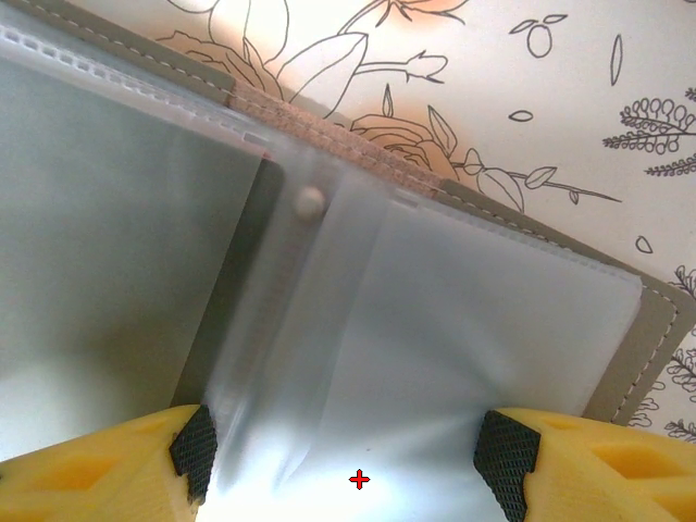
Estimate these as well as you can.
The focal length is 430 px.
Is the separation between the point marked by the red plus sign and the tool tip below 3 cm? Yes.
